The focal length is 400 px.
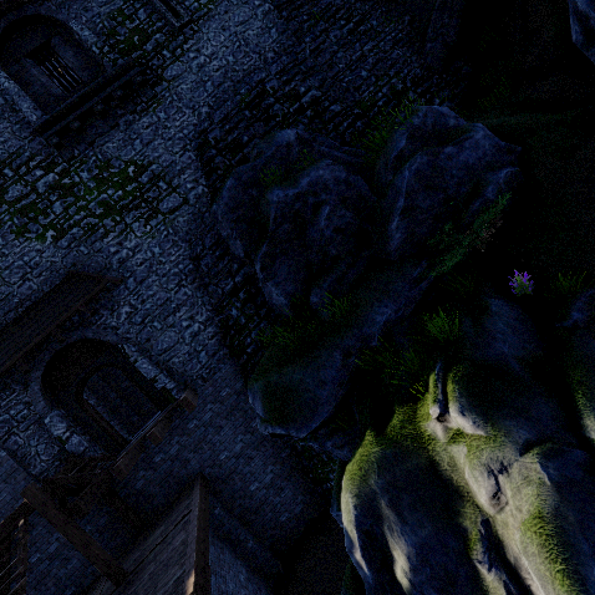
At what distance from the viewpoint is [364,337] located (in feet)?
30.6

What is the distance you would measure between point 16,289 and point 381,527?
12.8 m

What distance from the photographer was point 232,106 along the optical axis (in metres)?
14.7

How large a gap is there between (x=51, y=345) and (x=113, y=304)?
2294 mm

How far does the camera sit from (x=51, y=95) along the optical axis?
14.1 metres

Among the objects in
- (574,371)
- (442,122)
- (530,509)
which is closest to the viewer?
(530,509)

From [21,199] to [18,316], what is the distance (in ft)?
12.9

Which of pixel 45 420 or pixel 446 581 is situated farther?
pixel 45 420

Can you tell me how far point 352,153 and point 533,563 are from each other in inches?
480

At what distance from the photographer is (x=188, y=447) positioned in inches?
513

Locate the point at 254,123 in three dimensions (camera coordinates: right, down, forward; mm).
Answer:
(-1604, -6327, 14761)

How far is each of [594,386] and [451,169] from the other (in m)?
6.11

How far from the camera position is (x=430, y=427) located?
736 centimetres

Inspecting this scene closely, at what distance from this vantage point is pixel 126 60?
544 inches

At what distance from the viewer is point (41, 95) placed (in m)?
14.0

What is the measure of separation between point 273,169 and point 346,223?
3.19 m

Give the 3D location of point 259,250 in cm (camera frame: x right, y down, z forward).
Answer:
(-111, -132, 1144)

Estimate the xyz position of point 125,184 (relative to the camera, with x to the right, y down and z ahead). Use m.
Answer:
(-6.06, -3.92, 13.84)

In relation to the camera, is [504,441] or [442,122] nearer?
[504,441]

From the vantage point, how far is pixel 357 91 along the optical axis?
616 inches

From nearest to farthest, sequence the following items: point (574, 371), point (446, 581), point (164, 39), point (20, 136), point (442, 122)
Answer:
point (446, 581), point (574, 371), point (442, 122), point (20, 136), point (164, 39)

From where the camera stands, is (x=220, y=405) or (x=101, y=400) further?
(x=101, y=400)

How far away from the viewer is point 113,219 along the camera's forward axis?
1360 cm
